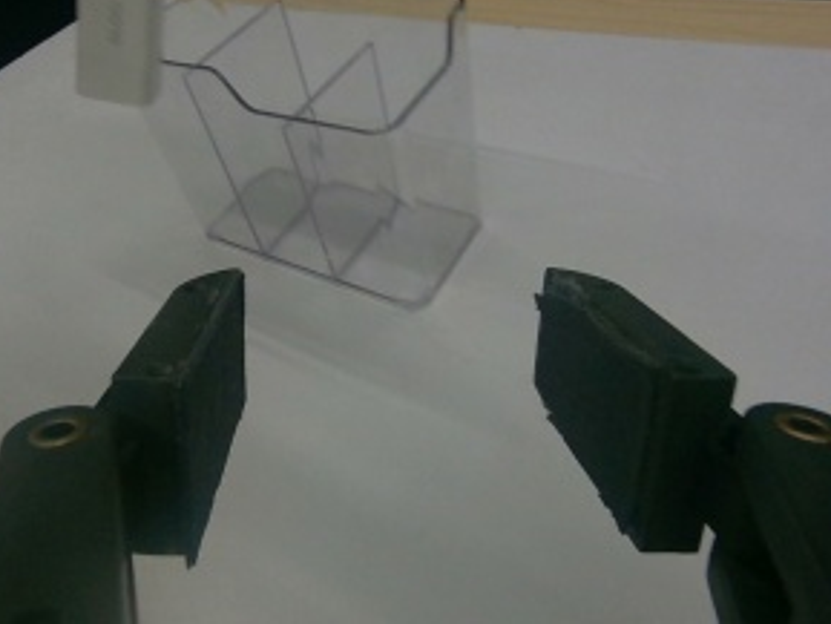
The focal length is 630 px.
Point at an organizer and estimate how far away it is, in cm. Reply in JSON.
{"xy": [320, 205], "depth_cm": 23.3}
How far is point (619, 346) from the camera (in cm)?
7.6
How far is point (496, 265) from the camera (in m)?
0.26
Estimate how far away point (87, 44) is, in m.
0.16
